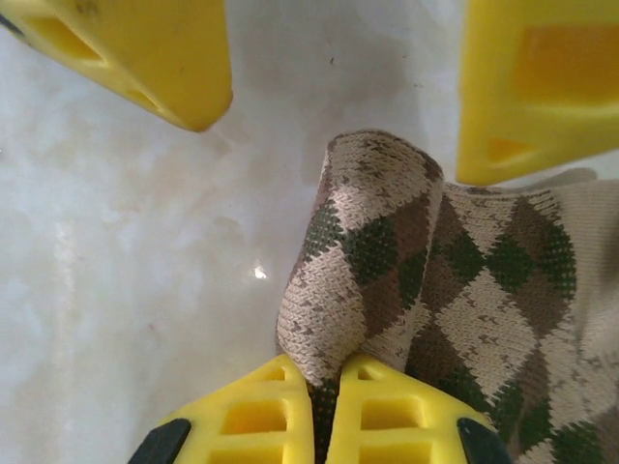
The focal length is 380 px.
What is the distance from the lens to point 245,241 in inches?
4.42

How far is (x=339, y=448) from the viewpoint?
2.21 inches

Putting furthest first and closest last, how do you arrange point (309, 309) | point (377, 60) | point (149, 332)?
point (377, 60) → point (149, 332) → point (309, 309)

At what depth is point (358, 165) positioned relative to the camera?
0.090m

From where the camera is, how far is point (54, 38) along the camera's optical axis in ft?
0.221

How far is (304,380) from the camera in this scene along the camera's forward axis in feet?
0.256

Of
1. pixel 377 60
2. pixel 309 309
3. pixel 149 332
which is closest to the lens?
pixel 309 309

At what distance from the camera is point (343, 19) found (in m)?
0.134

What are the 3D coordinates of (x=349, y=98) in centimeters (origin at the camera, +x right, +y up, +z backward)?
(1.3, 4.6, -12.7)

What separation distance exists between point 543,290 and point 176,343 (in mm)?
104

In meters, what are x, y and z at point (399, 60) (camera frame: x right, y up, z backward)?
(0.032, 0.062, -0.134)

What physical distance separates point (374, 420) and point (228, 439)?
0.028 metres

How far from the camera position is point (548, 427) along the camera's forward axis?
3.95 inches

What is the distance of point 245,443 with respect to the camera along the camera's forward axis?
0.190 ft

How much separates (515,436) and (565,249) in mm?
54

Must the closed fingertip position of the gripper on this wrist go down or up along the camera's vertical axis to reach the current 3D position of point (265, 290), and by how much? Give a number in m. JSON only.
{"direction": "up", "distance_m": 0.020}

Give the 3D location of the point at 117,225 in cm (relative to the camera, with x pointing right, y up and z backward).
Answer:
(-5.5, 0.3, -10.8)

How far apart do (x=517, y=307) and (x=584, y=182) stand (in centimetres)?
4.5

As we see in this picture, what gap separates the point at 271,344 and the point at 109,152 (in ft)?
0.242

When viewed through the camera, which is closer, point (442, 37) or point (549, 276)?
point (549, 276)

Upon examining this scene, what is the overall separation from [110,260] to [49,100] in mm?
53

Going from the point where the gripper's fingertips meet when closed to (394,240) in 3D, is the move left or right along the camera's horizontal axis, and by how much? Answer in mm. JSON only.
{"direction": "right", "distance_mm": 19}

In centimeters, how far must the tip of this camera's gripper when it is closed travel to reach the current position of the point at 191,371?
3.4

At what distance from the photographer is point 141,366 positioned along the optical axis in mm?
101

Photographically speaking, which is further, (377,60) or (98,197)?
(377,60)

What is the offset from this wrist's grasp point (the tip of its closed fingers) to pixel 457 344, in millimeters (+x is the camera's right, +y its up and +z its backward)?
(39, 6, -8)
